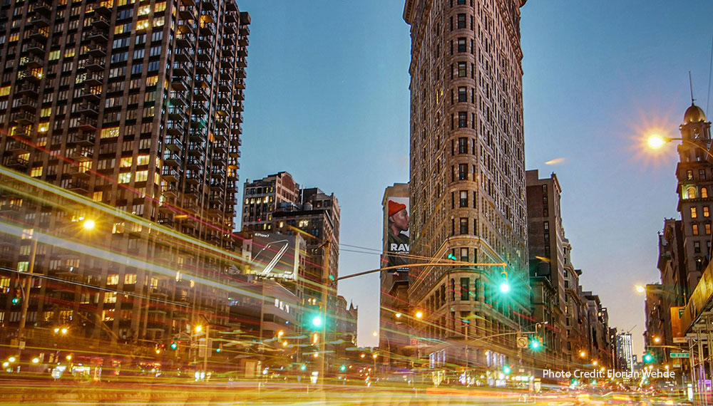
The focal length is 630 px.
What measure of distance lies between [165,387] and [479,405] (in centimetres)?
1711

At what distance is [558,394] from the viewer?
192 feet

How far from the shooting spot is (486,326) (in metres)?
79.1

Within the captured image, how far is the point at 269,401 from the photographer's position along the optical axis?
31.2 m

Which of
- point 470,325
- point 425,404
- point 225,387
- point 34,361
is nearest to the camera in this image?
point 425,404

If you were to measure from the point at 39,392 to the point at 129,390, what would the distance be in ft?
13.7

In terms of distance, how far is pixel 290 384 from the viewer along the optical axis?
41.5 m

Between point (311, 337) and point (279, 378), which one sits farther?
point (279, 378)

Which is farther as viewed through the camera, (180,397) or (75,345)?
(75,345)

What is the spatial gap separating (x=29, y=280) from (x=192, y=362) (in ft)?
164

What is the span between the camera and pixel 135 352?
76500mm

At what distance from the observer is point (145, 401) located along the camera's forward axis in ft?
93.6

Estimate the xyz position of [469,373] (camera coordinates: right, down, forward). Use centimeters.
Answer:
(1339, 2023, 7488)

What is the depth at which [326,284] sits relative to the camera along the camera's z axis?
76.8ft

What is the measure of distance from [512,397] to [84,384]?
90.9ft

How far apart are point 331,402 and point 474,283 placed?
52248mm

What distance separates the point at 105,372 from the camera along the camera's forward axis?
210ft

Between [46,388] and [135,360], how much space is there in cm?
5698

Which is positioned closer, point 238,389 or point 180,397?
point 180,397

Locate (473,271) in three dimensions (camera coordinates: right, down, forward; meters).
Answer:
(14.71, 8.68, 79.75)

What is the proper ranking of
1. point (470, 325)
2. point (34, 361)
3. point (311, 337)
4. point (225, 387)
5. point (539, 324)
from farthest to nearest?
point (470, 325) > point (34, 361) > point (539, 324) > point (225, 387) > point (311, 337)

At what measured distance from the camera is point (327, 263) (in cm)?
2273

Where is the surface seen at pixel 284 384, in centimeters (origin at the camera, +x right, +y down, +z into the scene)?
(-479, 1217, 4222)
